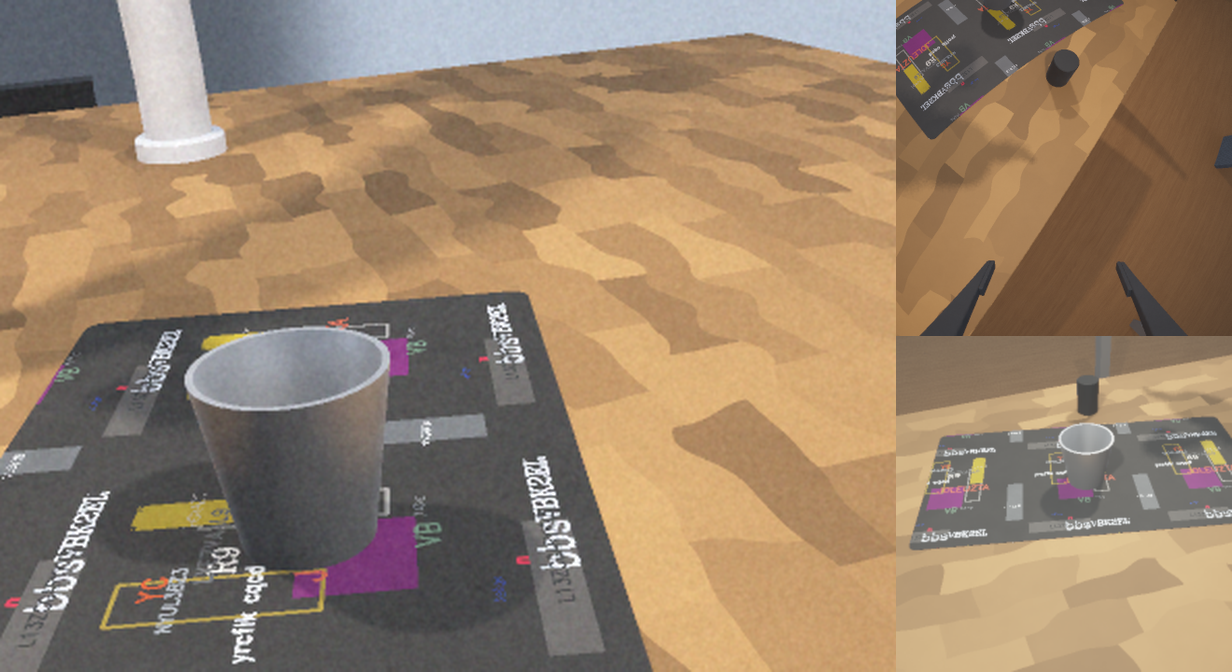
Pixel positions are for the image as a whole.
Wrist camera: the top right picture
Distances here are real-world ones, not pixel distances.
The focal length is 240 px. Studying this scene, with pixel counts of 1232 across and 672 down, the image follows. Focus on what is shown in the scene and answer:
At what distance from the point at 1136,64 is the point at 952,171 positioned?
0.415 meters

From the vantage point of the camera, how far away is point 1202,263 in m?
1.527

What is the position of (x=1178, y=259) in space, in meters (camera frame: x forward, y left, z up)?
(1.460, -0.819, -0.652)

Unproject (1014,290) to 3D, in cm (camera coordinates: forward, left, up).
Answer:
(116.9, 26.7, -68.3)

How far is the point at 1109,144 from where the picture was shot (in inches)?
53.41

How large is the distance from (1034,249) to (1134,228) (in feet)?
2.022

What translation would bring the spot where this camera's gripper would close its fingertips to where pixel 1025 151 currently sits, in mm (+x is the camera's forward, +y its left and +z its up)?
(259, 59, 82)

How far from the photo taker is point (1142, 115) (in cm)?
143.2

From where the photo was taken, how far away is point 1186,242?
4.870ft

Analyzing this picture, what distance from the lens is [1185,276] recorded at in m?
1.477

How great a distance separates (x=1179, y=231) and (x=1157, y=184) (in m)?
0.395

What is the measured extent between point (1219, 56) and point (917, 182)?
2.473 m

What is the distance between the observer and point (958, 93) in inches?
14.11

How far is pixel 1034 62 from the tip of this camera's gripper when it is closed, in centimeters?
37.0

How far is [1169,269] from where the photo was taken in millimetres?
1438

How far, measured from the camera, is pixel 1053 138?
15.63 inches

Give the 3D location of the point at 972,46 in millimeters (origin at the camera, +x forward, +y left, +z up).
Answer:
(367, 165, 222)

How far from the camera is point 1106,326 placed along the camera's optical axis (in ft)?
4.255

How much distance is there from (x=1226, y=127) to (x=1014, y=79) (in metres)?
1.972

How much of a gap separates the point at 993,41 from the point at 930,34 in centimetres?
13.0
